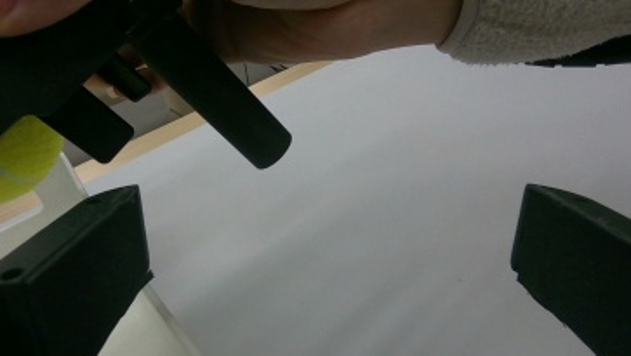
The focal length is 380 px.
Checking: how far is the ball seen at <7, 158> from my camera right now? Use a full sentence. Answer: The distance from the camera to the ball seen at <7, 158> comes out to 13.6 cm.
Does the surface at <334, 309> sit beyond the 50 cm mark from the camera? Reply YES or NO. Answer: NO
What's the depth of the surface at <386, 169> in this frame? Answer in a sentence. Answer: The surface at <386, 169> lies at roughly 36.2 cm from the camera.
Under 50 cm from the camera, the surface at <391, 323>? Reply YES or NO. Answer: YES
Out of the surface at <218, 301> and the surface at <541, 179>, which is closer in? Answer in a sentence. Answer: Of the surface at <218, 301> and the surface at <541, 179>, the one in front from the camera's view is the surface at <218, 301>.
